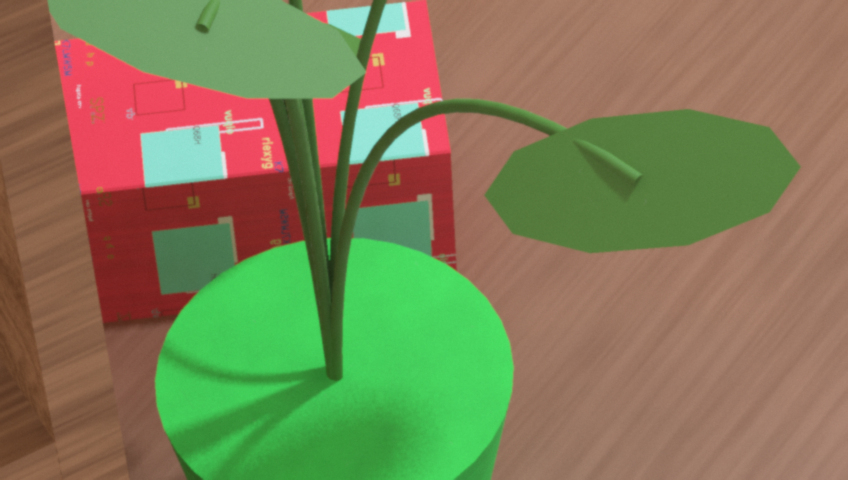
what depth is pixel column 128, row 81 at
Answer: 4.3 feet
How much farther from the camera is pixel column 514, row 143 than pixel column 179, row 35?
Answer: 1.4 feet
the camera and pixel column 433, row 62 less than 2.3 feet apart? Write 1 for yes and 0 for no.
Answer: 0
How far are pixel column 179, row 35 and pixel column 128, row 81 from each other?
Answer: 1.2 feet
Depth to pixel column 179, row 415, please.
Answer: 3.8 feet
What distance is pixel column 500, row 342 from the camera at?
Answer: 3.8 feet
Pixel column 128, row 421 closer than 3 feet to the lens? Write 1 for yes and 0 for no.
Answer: 0
